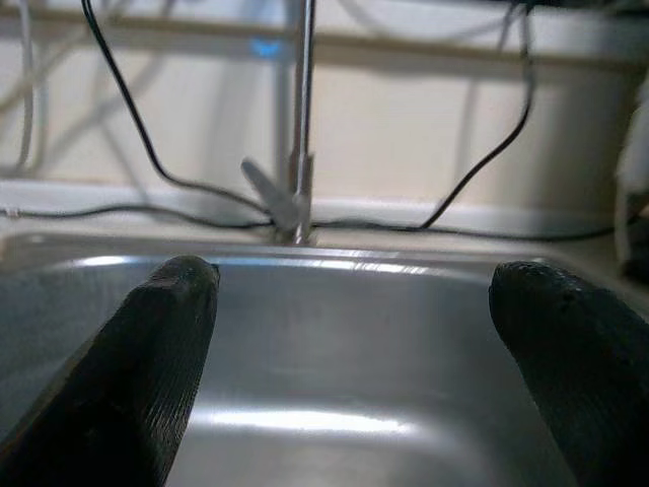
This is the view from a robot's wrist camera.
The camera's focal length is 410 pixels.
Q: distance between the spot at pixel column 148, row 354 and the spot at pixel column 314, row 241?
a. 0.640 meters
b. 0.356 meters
b
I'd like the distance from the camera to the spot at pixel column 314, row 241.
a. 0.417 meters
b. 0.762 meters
a
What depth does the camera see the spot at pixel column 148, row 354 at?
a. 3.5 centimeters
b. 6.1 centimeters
b
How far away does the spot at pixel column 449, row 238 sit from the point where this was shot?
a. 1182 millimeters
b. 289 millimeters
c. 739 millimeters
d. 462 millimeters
d
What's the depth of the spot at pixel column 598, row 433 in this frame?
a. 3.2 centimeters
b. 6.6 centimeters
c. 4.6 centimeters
b
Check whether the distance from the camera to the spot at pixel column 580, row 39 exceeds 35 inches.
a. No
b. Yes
a
